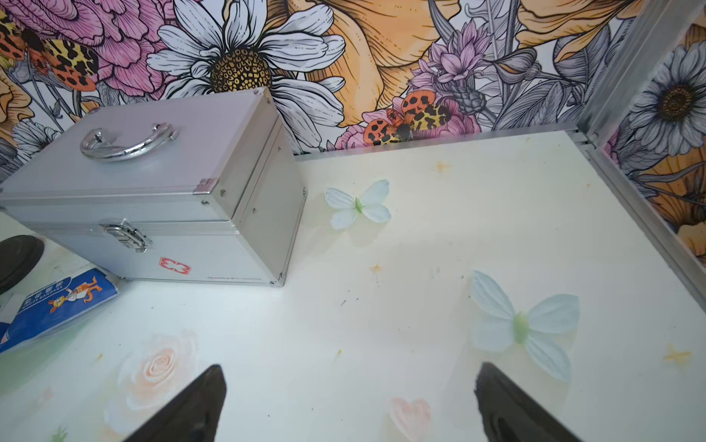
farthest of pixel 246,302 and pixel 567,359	Pixel 246,302.
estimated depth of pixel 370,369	25.6 centimeters.
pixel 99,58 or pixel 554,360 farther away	Pixel 99,58.
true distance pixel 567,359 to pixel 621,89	39.5 centimeters.
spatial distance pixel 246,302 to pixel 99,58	40.5 centimeters.
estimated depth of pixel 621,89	39.2 centimeters.
